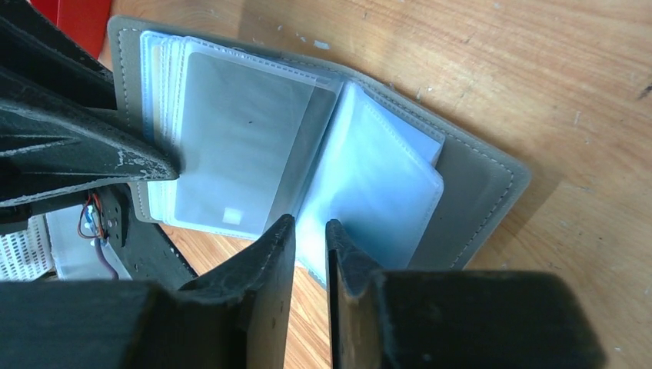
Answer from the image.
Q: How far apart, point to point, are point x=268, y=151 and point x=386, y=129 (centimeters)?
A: 5.1 cm
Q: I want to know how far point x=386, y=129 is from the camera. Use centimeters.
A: 11.3 cm
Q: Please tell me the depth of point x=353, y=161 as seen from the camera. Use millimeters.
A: 127 mm
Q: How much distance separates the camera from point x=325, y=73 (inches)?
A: 4.9 in
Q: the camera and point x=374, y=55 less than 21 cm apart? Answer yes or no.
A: yes
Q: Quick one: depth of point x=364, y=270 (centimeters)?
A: 8.6 cm
